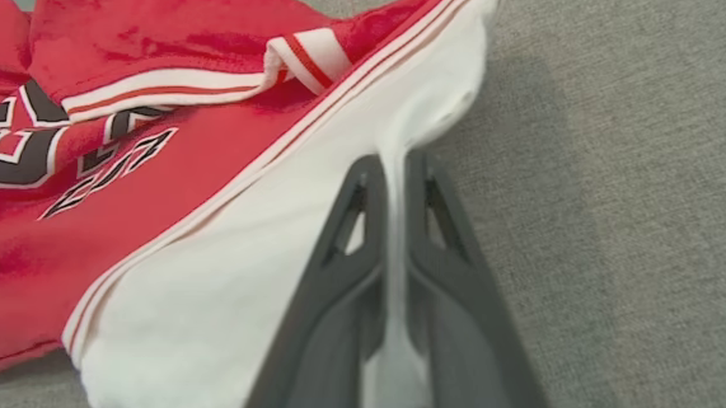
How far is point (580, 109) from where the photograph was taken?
196 mm

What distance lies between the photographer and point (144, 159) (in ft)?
0.88

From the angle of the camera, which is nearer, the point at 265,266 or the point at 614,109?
the point at 265,266

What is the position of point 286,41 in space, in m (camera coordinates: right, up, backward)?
(-0.025, 0.054, -0.202)

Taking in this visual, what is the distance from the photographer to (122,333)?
0.506 ft

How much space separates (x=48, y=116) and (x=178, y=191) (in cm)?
9.7

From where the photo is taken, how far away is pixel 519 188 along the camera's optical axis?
7.59 inches

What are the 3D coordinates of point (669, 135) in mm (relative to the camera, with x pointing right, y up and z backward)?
(90, 20, -180)

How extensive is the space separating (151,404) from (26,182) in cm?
17.4

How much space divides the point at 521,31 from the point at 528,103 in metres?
0.03

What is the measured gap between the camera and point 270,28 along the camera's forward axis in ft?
0.81

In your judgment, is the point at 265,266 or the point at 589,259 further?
the point at 589,259

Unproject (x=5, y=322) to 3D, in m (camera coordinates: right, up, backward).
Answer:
(-0.136, -0.045, -0.244)

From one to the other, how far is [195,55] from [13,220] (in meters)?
0.11

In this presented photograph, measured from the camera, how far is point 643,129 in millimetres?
184

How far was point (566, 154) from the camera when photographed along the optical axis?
0.628ft

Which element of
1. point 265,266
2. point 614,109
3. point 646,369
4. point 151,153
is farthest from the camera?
point 151,153

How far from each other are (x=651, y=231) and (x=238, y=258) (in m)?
0.11

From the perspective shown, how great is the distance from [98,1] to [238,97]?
0.329 feet

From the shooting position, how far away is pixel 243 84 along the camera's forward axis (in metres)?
0.25

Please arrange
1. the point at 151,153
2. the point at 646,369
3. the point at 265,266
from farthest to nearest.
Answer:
the point at 151,153, the point at 646,369, the point at 265,266

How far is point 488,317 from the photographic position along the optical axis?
2.87 inches
